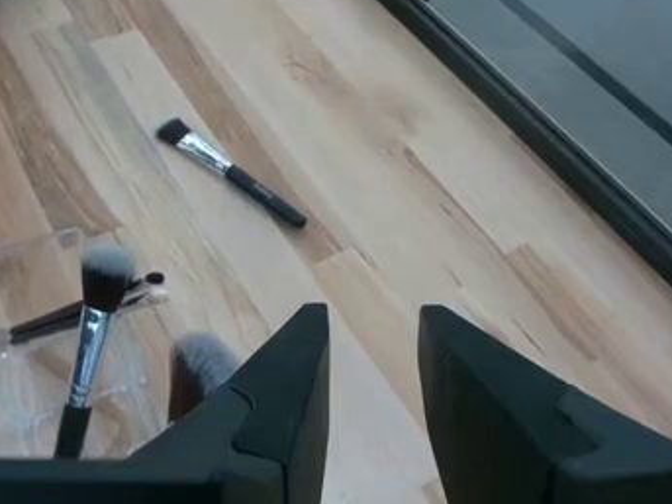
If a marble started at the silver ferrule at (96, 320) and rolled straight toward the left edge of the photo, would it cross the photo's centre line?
no
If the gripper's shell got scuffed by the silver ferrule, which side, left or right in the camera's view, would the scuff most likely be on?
left
